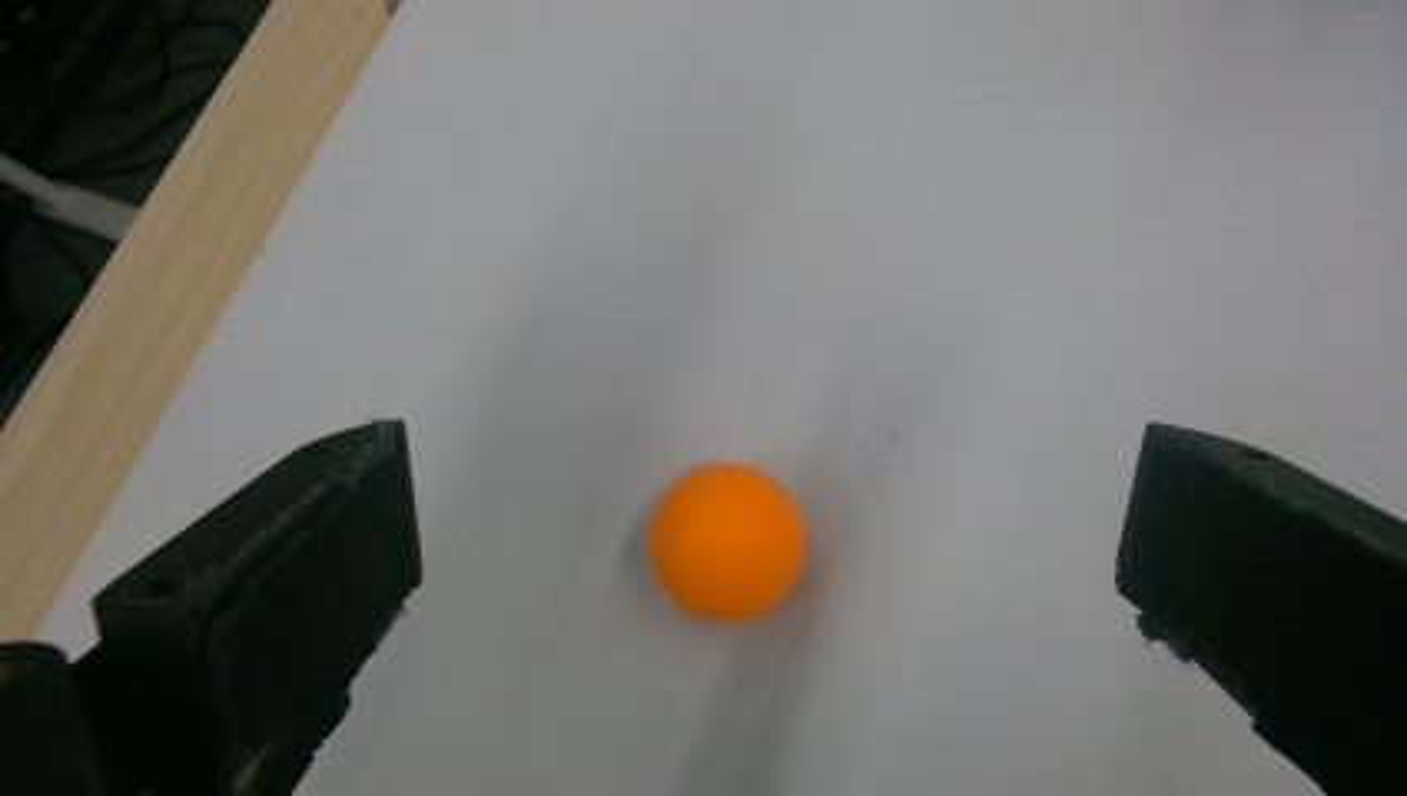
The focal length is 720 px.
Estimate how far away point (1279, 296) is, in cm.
20.2
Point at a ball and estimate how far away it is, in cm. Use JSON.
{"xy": [725, 542], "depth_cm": 17.6}
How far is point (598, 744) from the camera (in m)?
0.203
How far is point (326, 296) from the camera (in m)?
0.270
